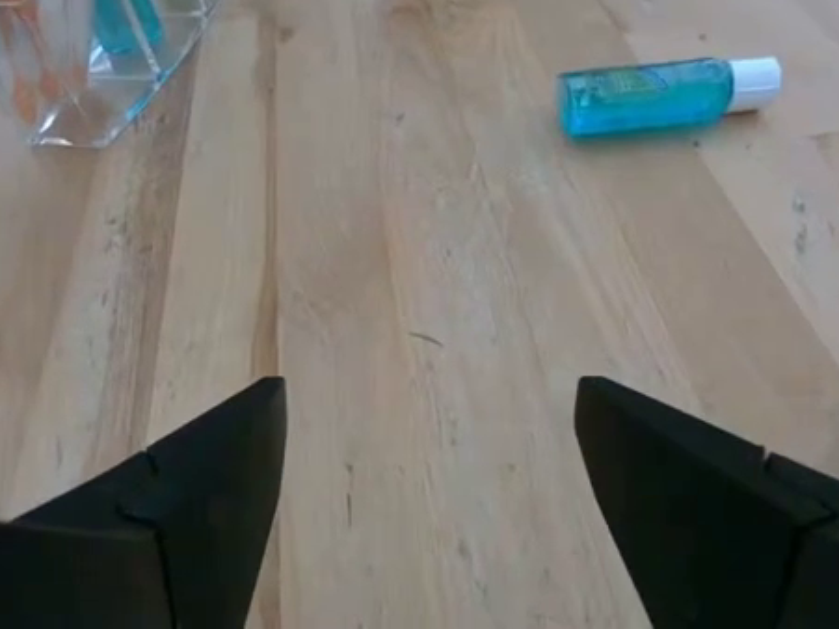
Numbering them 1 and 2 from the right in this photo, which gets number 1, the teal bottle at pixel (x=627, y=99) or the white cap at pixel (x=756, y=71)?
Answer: the white cap
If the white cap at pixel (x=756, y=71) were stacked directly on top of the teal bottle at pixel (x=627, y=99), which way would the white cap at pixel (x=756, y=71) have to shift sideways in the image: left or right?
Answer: left
